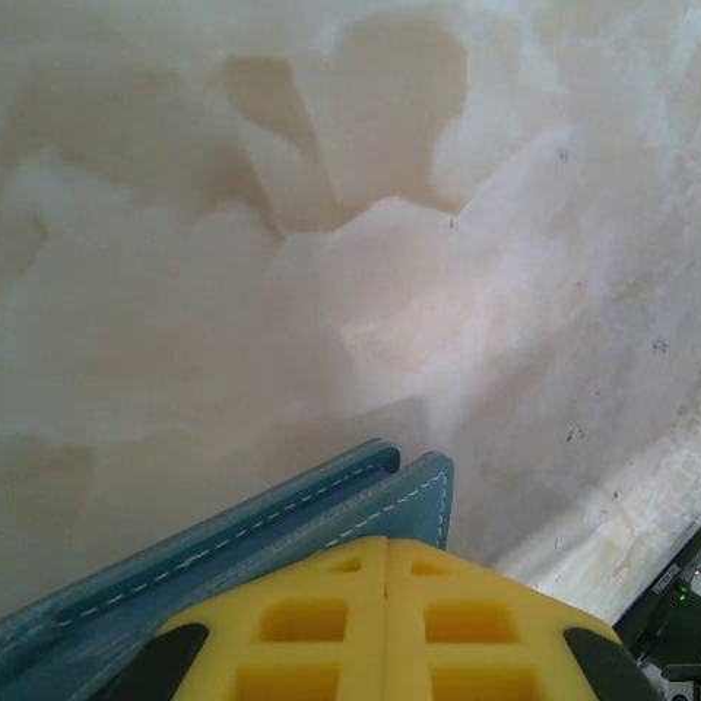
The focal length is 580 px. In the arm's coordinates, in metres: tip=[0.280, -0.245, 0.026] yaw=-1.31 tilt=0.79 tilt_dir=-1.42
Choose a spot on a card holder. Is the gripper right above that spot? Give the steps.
Card holder: pixel (215, 562)
Going straight down, the gripper lands at: (328, 518)
Gap right in the image ≈ -0.024 m
Gap up in the image ≈ 0.013 m (measured parallel to the ground, though from here the point appears below the landing spot)
Image right, in the arm's axes = (cos(yaw), sin(yaw)) = (cos(-1.31), sin(-1.31)) = (0.258, -0.966)
Image up, in the arm's axes = (-sin(yaw), cos(yaw)) = (0.966, 0.258)
Move = gap right × image right + gap up × image up = -0.024 × (0.258, -0.966) + 0.013 × (0.966, 0.258) = (0.006, 0.027) m
New position = tip + move = (0.280, -0.245) + (0.006, 0.027) = (0.286, -0.218) m
Distance to move = √(0.006² + 0.027²) = 0.028 m
Lined up (within 0.02 m)? 0.028 ≥ 0.02, so no
